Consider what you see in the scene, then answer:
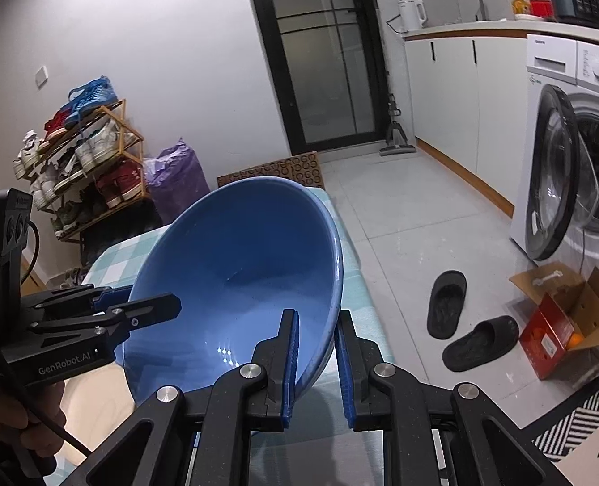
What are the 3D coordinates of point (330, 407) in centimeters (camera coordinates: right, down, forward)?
(3.1, 17.2, 24.9)

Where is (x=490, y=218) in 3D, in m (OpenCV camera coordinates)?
(0.884, -0.120, 1.056)

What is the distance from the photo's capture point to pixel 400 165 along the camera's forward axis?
1684 millimetres

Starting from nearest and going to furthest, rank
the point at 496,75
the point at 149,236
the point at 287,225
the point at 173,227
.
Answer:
the point at 287,225 < the point at 173,227 < the point at 149,236 < the point at 496,75

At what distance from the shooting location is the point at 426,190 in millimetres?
1371

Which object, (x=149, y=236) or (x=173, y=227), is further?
(x=149, y=236)

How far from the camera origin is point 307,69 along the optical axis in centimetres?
156.1

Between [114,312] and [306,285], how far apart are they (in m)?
0.127

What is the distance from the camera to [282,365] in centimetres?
8.1

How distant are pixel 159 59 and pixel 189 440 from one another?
4.428 feet

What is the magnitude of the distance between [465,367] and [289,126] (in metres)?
1.734

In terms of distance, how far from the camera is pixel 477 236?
0.994 m

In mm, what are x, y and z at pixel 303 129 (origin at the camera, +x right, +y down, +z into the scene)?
(25, -797, 1821)

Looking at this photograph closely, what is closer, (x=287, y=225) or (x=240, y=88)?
(x=287, y=225)

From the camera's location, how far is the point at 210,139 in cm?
116.1

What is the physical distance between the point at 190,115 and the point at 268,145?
0.397 meters

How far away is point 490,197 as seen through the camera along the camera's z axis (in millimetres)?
1136

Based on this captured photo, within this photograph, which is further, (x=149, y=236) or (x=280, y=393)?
(x=149, y=236)

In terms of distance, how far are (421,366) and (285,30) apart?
1918 mm

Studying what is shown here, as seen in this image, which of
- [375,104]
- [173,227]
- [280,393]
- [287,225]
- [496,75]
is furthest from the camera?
[375,104]

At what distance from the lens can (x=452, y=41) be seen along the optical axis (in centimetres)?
93.8

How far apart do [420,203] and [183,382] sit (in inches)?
53.43

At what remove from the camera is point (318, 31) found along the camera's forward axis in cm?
139.9
